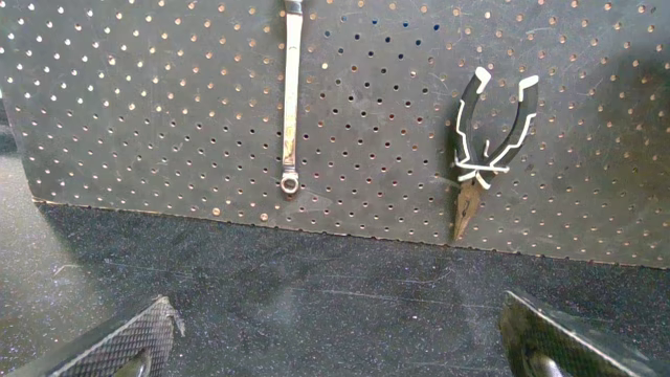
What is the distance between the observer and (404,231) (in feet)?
1.177

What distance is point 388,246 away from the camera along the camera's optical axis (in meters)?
0.355

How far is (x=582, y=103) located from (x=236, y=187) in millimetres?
333

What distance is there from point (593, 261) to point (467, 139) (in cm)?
20.5

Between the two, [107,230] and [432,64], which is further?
[107,230]

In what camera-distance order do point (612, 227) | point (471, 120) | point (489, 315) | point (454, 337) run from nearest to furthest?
point (454, 337)
point (489, 315)
point (471, 120)
point (612, 227)

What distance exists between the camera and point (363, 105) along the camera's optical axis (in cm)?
31.0

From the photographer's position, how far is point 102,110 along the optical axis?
0.330m

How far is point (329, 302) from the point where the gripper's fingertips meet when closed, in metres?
0.200

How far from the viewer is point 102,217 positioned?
360 millimetres

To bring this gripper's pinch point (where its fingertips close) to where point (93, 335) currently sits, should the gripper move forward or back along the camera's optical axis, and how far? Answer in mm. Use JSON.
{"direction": "back", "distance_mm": 23}

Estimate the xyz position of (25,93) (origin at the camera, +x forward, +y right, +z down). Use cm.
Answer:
(32.8, -29.5, -9.3)

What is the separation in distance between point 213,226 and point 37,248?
0.157 m

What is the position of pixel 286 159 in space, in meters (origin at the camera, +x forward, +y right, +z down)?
(0.332, -0.040, -0.029)

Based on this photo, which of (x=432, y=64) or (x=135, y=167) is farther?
(x=135, y=167)

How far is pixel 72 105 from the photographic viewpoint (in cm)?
32.9

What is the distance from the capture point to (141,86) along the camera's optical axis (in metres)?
0.318

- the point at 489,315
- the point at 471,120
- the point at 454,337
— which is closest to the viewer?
the point at 454,337

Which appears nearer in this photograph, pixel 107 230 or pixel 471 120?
pixel 471 120

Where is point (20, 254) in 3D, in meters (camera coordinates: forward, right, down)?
(0.306, -0.279, 0.060)

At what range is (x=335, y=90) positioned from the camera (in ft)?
1.008

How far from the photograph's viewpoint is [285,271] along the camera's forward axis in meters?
0.314

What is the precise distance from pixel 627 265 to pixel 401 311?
26.4 centimetres

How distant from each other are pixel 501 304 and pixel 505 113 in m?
0.170

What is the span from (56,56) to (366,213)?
1.090 ft

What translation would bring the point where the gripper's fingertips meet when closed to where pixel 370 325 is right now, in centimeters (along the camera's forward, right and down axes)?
(17.4, 3.4, 7.3)

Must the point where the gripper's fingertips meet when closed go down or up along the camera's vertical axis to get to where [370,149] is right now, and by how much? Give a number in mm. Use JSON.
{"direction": "up", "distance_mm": 74}
